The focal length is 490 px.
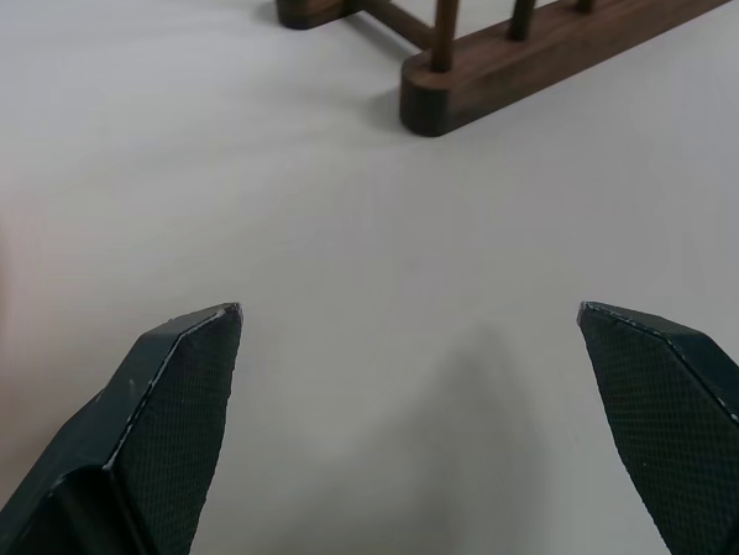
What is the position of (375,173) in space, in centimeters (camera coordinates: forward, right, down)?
(16.7, 0.2, -3.6)

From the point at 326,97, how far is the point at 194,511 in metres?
0.162

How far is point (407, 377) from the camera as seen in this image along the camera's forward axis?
0.398 ft

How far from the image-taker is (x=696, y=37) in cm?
22.1

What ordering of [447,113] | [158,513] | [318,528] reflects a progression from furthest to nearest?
1. [447,113]
2. [318,528]
3. [158,513]

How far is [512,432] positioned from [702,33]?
22.1cm

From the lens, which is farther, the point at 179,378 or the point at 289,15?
the point at 289,15

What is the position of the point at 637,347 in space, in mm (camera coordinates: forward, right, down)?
(82, 45, 12)

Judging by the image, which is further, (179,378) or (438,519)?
(438,519)

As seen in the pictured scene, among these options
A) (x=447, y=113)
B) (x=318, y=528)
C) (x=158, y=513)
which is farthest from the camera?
(x=447, y=113)

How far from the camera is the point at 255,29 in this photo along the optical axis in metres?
0.228

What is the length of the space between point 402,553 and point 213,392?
51 mm

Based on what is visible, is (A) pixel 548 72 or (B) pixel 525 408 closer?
(B) pixel 525 408

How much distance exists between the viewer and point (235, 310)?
0.321ft

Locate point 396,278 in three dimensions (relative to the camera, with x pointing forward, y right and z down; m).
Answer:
(0.139, 0.008, 0.000)

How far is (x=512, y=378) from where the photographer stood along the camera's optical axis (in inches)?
4.74

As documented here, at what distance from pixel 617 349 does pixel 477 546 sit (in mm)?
49

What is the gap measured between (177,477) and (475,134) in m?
0.153

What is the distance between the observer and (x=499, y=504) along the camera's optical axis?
4.07 inches

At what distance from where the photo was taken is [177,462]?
0.069 metres

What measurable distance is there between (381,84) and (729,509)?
180mm

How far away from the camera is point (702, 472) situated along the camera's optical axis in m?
0.065

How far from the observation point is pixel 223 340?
3.58 inches
